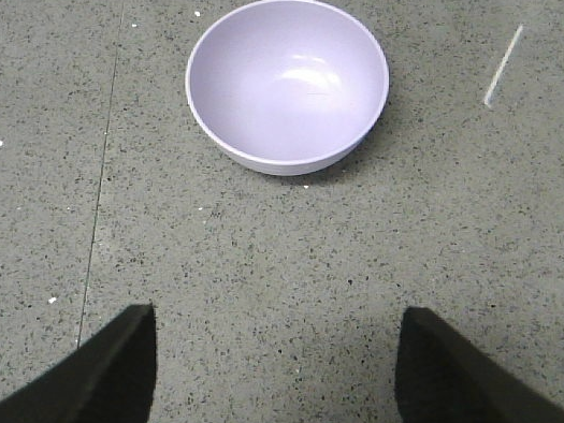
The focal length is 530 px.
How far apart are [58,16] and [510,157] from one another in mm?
376

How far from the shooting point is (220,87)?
37.9cm

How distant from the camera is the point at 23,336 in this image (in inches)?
13.33

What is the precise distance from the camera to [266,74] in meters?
0.397

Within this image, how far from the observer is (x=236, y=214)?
36.9 centimetres

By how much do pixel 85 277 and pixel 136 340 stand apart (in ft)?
0.892

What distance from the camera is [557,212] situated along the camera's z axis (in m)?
0.367

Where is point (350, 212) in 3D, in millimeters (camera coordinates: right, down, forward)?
(48, 0, 368)

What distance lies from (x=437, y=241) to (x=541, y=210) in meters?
0.076

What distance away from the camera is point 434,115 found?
1.311 feet

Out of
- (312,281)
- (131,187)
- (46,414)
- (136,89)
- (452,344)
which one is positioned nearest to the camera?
(46,414)

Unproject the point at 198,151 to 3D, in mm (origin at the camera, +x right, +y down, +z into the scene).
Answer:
(-61, -44, 390)

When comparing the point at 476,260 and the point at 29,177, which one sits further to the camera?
the point at 29,177

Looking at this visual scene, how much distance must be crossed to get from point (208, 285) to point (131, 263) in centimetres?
5.5

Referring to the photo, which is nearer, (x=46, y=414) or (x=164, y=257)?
(x=46, y=414)

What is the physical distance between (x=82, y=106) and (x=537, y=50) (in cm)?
35.6

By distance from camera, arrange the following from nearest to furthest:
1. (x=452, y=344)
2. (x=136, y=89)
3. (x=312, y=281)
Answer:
(x=452, y=344), (x=312, y=281), (x=136, y=89)

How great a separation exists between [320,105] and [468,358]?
1.031 feet

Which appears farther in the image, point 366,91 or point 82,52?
point 82,52

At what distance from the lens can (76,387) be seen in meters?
0.082

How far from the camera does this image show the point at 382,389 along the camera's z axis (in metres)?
0.323

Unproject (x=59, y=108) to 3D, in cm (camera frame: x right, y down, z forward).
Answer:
(-16.9, -7.8, 40.9)

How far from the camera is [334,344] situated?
0.333 meters
